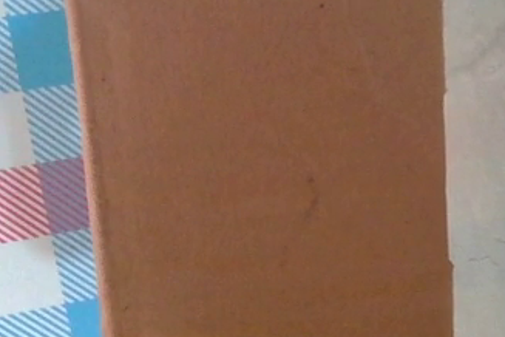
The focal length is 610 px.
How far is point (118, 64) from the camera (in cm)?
6.7
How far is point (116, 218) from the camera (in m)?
0.070
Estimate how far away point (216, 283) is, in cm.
7.1
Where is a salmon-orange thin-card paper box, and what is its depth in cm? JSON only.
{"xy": [261, 70], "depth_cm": 6.8}
